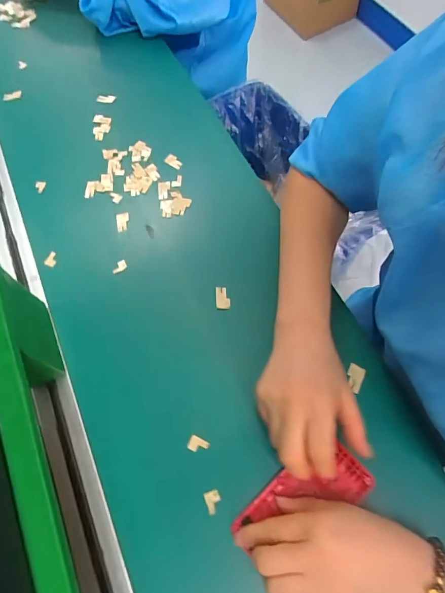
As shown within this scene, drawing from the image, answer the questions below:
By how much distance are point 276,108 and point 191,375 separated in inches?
22.60

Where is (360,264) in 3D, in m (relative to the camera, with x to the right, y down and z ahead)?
(0.251, -0.059, 0.687)

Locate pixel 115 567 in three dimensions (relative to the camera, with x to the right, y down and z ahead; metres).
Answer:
(-0.092, 0.235, 0.326)

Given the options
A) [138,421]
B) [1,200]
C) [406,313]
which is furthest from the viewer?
[1,200]

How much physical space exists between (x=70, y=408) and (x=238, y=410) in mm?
199

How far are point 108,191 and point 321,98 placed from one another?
1.76 meters

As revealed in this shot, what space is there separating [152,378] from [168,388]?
23 mm

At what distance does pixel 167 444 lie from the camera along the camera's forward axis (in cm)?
44.2

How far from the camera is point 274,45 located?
170.0 cm

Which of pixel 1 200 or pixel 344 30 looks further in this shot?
pixel 344 30

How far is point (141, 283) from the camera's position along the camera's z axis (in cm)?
48.1

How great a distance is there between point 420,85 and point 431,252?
111 millimetres

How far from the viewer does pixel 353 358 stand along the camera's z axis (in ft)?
1.33

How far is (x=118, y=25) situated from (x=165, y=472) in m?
0.69

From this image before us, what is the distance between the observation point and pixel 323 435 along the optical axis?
0.960 feet

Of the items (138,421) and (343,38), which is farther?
(343,38)

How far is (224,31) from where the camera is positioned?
74.3 centimetres

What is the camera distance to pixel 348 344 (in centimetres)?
41.1

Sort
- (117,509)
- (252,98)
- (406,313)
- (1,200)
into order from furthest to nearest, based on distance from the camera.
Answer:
1. (252,98)
2. (1,200)
3. (117,509)
4. (406,313)

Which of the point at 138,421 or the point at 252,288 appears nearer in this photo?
the point at 138,421

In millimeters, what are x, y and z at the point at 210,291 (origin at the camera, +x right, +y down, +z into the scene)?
(-16, -6, 497)

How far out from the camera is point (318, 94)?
1.87m

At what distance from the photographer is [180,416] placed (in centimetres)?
46.2
